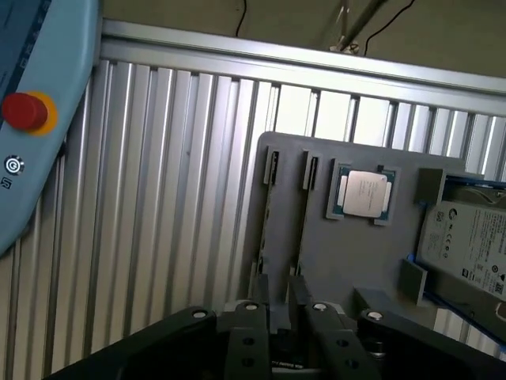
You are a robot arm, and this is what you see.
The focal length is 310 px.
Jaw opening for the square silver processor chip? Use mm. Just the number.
39
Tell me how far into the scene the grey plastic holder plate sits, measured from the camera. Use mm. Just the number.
312
